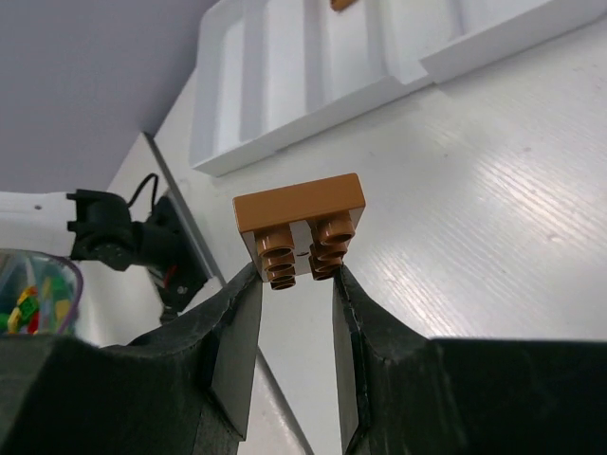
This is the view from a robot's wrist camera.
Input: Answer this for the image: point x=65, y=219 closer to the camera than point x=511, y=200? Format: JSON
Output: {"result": false}
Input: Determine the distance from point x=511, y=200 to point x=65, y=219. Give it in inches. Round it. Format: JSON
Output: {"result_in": 18}
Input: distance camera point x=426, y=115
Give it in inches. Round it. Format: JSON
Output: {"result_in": 14}
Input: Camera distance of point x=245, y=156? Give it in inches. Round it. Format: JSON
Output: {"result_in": 19}
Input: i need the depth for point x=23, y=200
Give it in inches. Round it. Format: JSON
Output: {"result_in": 16}
